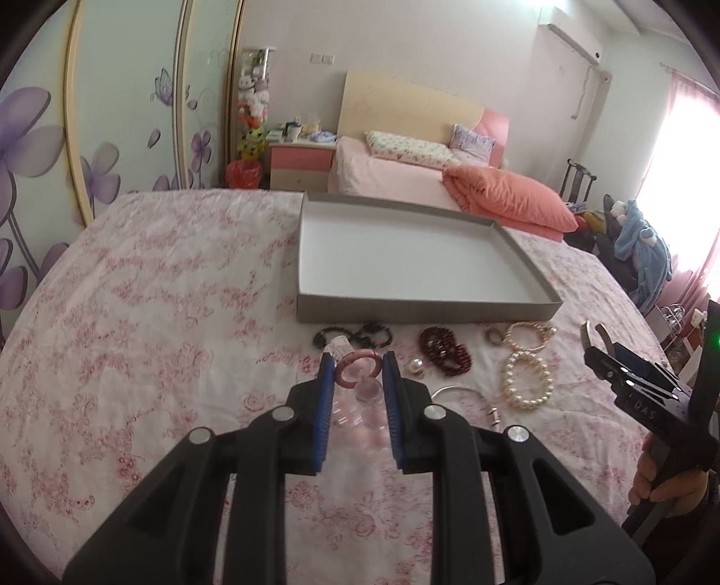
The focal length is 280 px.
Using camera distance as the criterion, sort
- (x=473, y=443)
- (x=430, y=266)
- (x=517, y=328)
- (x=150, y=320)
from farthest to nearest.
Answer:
(x=430, y=266) → (x=517, y=328) → (x=150, y=320) → (x=473, y=443)

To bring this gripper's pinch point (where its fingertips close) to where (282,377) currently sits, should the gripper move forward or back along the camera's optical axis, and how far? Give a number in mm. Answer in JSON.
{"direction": "forward", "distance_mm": 69}

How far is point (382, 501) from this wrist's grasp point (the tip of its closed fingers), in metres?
0.10

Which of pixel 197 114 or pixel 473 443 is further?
pixel 197 114

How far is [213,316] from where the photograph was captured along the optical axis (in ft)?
0.74

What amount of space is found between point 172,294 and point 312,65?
7.051 ft

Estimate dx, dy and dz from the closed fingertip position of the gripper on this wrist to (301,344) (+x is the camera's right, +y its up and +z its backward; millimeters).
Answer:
(-48, -8, -95)

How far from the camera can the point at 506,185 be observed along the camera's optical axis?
1.15 meters

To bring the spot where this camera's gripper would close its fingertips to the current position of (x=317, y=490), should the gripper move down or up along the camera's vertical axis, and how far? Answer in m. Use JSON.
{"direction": "down", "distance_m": 0.091}

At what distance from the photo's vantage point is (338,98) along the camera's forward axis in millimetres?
1748

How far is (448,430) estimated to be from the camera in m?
0.07

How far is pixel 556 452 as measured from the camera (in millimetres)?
175

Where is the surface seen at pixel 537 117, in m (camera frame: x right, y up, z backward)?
(1.758, 1.728, -1.871)

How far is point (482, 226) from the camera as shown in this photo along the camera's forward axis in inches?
17.10

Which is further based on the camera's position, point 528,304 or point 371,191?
point 371,191

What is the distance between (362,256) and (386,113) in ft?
6.59

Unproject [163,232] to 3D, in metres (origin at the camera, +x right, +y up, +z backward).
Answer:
(-0.266, 0.083, -0.301)

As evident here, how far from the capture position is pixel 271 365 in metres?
0.20

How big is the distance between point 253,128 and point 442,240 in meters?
1.91

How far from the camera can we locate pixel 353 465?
0.526 ft

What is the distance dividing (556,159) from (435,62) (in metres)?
1.72

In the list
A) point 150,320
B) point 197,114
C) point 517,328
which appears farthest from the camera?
point 197,114

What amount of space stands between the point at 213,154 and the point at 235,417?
6.652 ft

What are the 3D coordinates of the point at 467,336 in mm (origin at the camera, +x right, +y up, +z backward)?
(111, -44, -264)

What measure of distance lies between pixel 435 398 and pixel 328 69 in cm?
225.5

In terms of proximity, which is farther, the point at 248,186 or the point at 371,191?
the point at 248,186

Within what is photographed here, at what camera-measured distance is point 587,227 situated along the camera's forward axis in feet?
5.61
